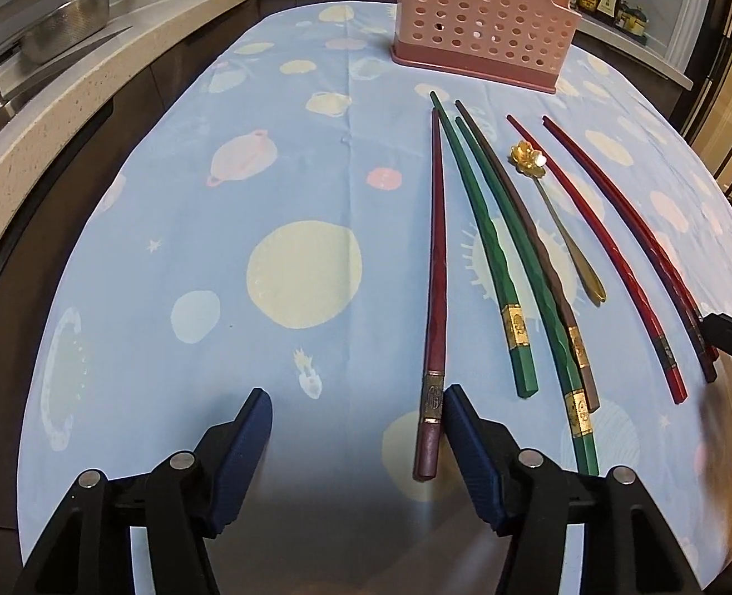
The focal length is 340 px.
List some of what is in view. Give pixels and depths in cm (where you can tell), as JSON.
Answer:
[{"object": "maroon chopstick", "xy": [434, 274], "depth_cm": 14.8}, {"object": "pink perforated holder", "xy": [475, 14]}, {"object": "gold flower spoon", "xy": [565, 231], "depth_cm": 17.2}, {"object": "blue planet-print tablecloth", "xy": [241, 208], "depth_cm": 16.5}, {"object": "metal colander", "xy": [70, 25]}]

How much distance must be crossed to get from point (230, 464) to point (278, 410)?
0.044 metres

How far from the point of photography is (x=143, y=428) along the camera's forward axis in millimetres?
107

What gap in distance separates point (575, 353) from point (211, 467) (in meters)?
0.145

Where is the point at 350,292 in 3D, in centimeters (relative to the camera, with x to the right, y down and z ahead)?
(-0.6, -0.2, 14.3)

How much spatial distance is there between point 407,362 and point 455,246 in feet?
0.210

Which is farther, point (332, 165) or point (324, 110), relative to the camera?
point (324, 110)

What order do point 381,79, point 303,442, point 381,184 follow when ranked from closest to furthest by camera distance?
point 303,442
point 381,184
point 381,79

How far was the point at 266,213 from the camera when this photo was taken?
0.536ft

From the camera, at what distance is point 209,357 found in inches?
4.91

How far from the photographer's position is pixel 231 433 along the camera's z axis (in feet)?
0.275

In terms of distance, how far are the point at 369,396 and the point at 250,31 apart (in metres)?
0.497

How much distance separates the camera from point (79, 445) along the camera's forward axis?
0.323ft

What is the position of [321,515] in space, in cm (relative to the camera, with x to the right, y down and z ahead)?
(-1.4, 7.4, 9.8)

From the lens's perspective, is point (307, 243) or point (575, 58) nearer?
point (307, 243)

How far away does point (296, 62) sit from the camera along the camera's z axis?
0.269 m

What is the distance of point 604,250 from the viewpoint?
0.168 metres

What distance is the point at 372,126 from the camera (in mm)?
207
